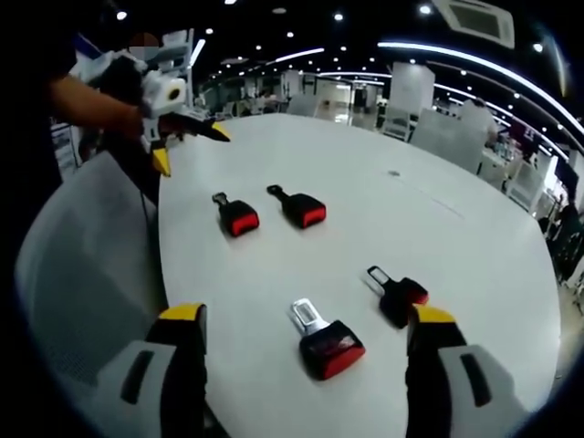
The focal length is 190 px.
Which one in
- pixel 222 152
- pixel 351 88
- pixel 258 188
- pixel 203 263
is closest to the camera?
pixel 203 263

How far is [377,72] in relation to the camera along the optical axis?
4.17 meters

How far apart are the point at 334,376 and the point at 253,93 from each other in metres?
6.69

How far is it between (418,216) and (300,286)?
11.72 inches

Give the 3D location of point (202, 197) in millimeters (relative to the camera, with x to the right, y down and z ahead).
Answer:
(-210, -57, 384)

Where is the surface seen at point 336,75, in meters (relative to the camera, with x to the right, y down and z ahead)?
(1.307, -5.029, 5.015)

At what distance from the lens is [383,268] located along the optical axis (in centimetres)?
24.7

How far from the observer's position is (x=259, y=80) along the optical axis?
4.85m

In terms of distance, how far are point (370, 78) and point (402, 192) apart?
6.33 m

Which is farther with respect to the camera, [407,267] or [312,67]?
[312,67]

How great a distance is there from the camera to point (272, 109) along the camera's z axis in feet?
15.12

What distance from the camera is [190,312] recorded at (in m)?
0.09

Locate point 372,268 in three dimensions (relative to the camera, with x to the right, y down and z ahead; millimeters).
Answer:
(97, 58, 232)

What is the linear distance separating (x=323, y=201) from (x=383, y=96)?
590.7cm

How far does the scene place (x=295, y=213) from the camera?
0.31m

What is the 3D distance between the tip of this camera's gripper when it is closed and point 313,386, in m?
0.09

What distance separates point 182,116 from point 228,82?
20.848ft

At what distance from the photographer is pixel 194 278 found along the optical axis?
0.22m

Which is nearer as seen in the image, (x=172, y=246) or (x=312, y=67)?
(x=172, y=246)

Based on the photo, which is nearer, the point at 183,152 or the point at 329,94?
the point at 183,152

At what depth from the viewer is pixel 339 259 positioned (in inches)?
10.26

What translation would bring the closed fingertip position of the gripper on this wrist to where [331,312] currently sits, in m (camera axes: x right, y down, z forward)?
(0.034, 0.037, 0.071)

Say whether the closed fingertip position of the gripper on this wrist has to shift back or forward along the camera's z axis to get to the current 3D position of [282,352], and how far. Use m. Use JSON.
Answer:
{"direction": "forward", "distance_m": 0.033}

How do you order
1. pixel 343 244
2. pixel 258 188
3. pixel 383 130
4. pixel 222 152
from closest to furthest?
pixel 343 244 < pixel 258 188 < pixel 222 152 < pixel 383 130

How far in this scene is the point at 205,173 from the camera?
484mm

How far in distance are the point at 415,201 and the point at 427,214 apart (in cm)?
5.4

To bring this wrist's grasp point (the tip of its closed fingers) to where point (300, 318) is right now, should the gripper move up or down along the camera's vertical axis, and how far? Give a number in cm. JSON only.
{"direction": "down", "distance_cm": 4.0}
